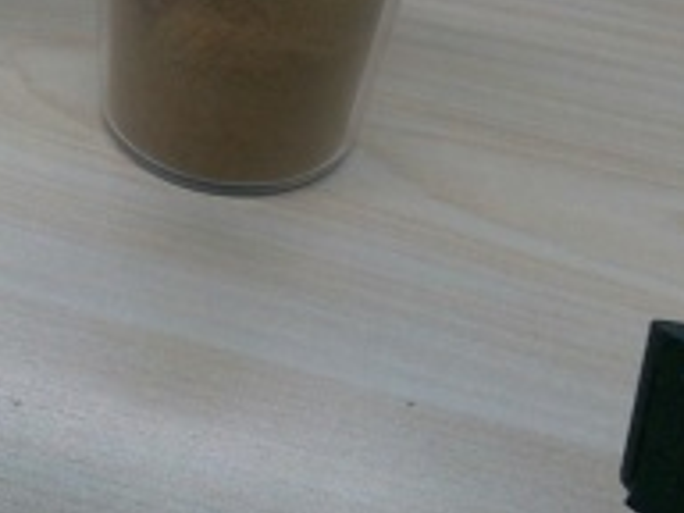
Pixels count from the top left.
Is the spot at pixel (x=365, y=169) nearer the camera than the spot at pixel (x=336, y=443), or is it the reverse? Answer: spot at pixel (x=336, y=443)
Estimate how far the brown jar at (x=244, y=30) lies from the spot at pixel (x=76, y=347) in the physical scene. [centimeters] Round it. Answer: 7
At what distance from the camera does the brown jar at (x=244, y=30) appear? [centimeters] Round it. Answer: 14
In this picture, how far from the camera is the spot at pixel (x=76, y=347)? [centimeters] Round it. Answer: 13
